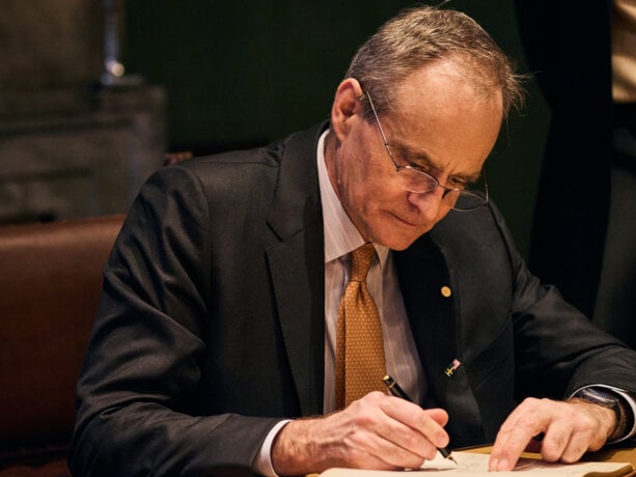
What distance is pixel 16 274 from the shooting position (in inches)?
98.4

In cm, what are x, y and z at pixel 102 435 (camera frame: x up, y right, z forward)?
(-26, -28, 208)

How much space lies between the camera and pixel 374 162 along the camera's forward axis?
2.24 metres

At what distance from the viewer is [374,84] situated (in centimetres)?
221

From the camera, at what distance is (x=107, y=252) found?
8.46 feet

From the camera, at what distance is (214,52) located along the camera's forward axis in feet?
17.2

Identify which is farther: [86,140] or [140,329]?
[86,140]

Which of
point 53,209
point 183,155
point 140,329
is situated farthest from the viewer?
point 53,209

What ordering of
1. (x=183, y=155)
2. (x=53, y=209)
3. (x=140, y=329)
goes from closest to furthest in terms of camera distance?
(x=140, y=329) < (x=183, y=155) < (x=53, y=209)

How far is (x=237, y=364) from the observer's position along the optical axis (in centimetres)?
227

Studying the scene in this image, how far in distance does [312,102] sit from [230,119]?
0.29m

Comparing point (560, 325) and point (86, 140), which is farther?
point (86, 140)

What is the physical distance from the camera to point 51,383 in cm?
252

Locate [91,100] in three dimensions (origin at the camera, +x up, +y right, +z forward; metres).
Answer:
(0.40, -0.66, 4.62)

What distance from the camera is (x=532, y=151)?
5.24 meters

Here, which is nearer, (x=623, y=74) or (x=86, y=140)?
(x=623, y=74)

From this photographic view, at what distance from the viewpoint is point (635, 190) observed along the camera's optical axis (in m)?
2.97

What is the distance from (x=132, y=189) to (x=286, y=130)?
84cm

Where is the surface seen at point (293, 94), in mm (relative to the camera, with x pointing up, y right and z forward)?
(485, -84, 5358)

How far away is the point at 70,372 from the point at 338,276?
0.49 meters

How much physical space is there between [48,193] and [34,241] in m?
2.07

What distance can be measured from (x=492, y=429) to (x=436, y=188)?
17.1 inches

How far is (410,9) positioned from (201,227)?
43 cm
